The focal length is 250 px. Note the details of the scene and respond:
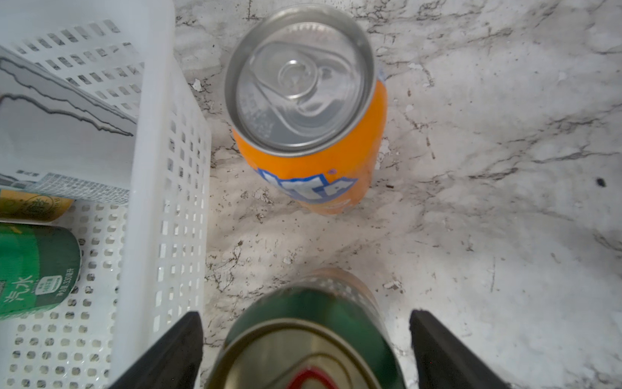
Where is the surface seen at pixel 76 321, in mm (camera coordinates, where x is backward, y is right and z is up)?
(-208, -198, -99)

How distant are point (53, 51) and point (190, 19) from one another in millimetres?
133

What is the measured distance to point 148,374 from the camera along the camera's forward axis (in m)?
0.07

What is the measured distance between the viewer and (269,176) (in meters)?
0.10

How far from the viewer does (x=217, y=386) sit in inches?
2.96

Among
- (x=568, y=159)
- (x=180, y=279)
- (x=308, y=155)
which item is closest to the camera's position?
(x=308, y=155)

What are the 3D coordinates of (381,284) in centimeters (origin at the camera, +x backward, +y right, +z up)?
(-17.8, 4.8, -5.7)

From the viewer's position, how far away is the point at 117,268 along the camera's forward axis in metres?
0.21

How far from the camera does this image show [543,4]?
0.19 m

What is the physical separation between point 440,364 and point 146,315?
3.84 inches

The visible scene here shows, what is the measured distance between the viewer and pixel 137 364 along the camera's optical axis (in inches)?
2.82

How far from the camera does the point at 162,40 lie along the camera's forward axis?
113mm

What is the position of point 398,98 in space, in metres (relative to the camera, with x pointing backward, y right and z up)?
(-0.200, 0.068, 0.071)

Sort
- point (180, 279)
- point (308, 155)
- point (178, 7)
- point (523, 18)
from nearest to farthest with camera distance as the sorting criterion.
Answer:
point (308, 155) → point (180, 279) → point (523, 18) → point (178, 7)

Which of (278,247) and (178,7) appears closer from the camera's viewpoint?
(278,247)

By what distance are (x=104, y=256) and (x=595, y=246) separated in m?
0.36

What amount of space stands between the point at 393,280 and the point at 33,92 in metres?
0.21

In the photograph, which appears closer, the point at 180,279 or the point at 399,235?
the point at 180,279

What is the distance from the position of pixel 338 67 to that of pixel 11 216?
10.48 inches

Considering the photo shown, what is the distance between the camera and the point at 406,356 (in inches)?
6.64

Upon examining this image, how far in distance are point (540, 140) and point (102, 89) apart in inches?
12.41

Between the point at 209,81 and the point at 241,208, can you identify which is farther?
the point at 209,81

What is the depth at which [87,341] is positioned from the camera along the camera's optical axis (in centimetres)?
20.3
